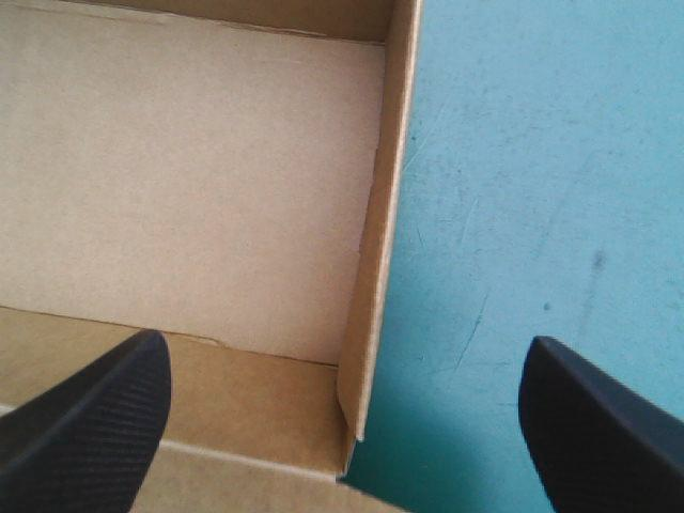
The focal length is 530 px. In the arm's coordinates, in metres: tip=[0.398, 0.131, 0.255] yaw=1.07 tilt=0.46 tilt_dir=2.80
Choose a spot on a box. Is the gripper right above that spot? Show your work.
Box: pixel (200, 168)
Spot straight below the gripper: (365, 318)
Error right in the picture ≈ -0.094 m
Error up in the picture ≈ 0.082 m
Picture right, in the arm's axes = (cos(yaw), sin(yaw)) = (cos(1.07), sin(1.07)) = (0.480, 0.877)
Picture up, in the arm's axes = (-sin(yaw), cos(yaw)) = (-0.877, 0.480)
Move = error right × picture right + error up × picture up = -0.094 × (0.480, 0.877) + 0.082 × (-0.877, 0.480) = (-0.117, -0.043) m
Target = tip + move = (0.398, 0.131) + (-0.117, -0.043) = (0.281, 0.088) m
Length of the move = √((-0.117)² + (-0.043)²) = 0.125 m
Lined up (within 0.02 m)? 0.125 ≥ 0.02, so no
